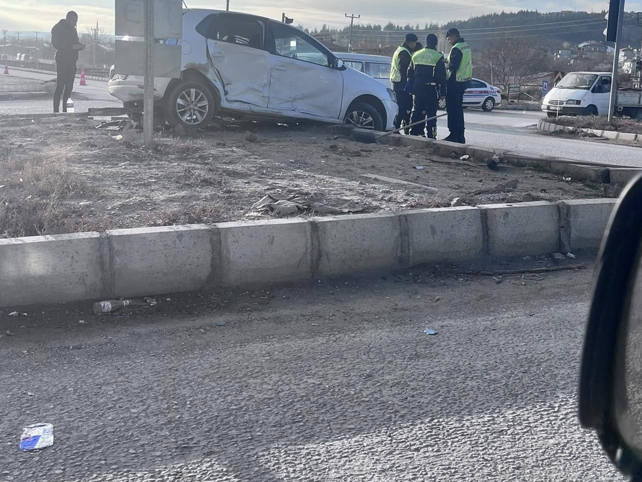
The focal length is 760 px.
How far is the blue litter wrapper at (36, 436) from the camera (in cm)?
273.0
